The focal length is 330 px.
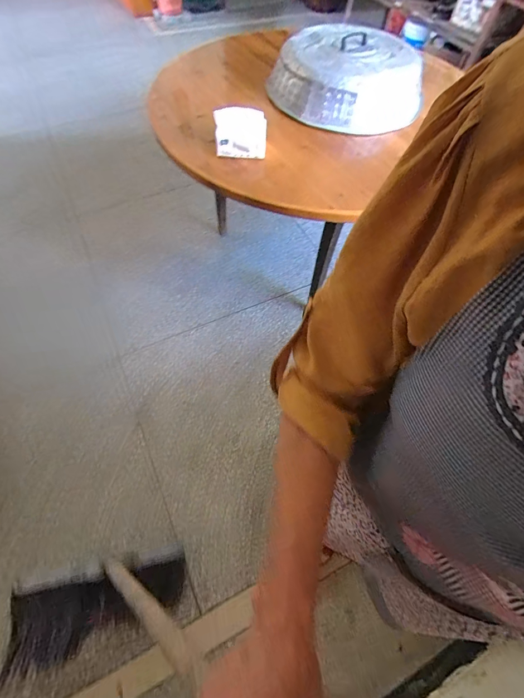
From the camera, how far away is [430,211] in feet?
0.586

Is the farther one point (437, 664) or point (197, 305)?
point (197, 305)

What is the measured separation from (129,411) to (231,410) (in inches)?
15.11

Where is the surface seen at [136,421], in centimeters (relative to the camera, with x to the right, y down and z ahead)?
(-46.2, 26.6, 120.6)

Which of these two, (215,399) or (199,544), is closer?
(199,544)

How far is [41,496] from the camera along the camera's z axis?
1.080 meters

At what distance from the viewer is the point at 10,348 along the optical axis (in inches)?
60.92

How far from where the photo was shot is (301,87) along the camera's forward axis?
3.435 ft

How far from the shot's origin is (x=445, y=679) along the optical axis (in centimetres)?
83.0

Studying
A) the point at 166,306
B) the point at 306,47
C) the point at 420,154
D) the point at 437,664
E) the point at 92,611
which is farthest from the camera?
the point at 166,306

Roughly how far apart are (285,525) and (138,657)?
3.276ft

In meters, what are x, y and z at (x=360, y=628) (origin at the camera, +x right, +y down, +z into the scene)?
(0.295, 0.833, 0.976)

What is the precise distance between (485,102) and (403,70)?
1.245 m

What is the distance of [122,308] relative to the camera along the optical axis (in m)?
1.487

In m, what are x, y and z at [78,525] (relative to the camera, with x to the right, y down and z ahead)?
(-0.587, 0.567, 1.050)

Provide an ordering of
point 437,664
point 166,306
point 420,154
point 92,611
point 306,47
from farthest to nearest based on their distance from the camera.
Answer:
point 166,306 → point 306,47 → point 437,664 → point 92,611 → point 420,154

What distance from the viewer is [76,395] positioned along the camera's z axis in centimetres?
126.5

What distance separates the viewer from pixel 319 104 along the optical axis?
1.036m

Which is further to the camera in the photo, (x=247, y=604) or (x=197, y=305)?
(x=197, y=305)

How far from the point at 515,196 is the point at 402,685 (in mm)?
1254

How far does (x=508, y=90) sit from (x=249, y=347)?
4.158 feet

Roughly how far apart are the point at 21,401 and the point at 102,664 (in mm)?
880

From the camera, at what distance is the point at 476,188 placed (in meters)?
0.161
